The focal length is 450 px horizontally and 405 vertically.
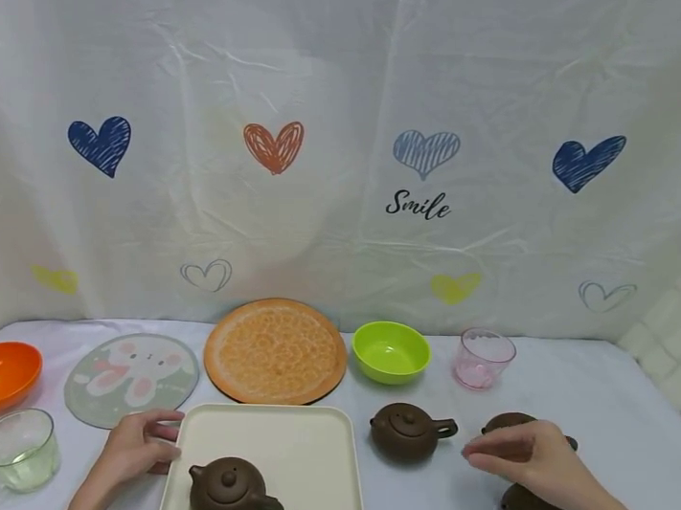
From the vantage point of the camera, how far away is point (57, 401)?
1.861 ft

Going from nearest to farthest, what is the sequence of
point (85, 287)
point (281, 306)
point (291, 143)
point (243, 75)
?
point (243, 75) < point (291, 143) < point (85, 287) < point (281, 306)

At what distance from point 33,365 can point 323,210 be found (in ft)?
1.506

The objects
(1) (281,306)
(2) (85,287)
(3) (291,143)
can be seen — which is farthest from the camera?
(1) (281,306)

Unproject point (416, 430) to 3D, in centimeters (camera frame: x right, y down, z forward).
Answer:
(8.9, 23.0, 54.5)

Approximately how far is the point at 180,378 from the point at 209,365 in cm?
4.6

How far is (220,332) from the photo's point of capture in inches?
27.49

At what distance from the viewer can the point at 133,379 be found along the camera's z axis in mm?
610

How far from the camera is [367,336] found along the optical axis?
0.669m

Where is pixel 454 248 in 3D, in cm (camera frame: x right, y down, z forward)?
(16.5, -1.0, 67.9)

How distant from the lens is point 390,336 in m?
0.673

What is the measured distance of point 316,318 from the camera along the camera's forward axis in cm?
73.9

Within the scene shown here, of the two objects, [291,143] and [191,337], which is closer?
[291,143]

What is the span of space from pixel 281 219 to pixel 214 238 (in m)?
0.105

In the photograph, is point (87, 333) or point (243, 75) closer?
point (243, 75)

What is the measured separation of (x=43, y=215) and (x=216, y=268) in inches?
9.86

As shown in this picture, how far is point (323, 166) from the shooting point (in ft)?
1.954

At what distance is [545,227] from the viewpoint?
0.662 m

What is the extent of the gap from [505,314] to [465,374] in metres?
0.150

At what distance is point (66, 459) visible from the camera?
0.503 meters

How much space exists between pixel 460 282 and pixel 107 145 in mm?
545

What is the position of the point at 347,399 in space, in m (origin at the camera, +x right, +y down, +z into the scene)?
(0.009, 0.221, 0.626)
